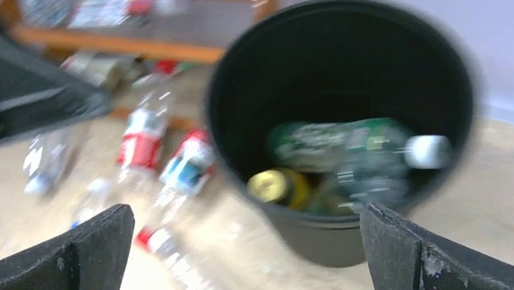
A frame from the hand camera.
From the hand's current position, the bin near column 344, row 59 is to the right.
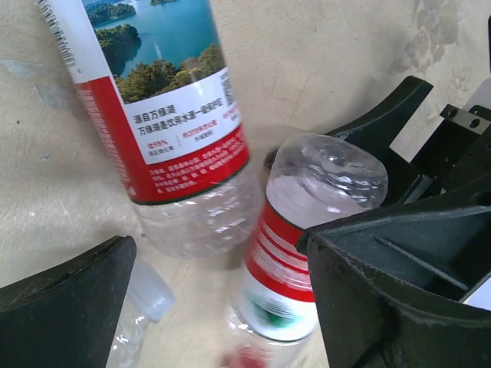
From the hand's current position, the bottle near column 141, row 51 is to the left.
